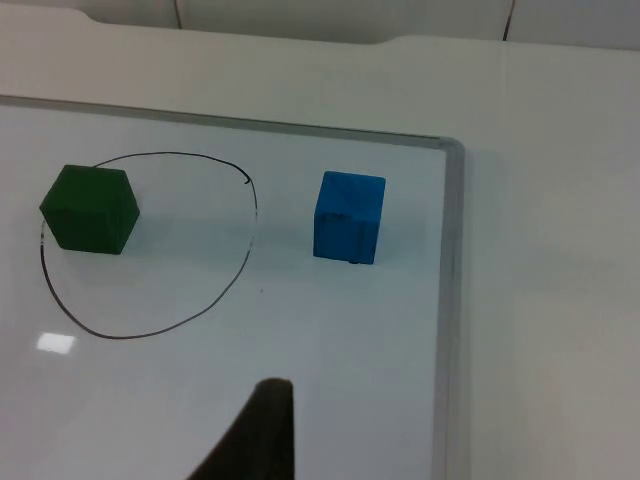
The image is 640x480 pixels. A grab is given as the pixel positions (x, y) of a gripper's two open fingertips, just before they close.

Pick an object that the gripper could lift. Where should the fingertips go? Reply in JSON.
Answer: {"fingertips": [[305, 217], [393, 228]]}

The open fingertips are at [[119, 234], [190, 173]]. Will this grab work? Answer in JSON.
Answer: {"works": false, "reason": "finger_hits_object"}

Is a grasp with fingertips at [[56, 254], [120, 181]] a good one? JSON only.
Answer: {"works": true}

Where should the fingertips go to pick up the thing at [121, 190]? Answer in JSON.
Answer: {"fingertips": [[68, 253], [143, 187]]}

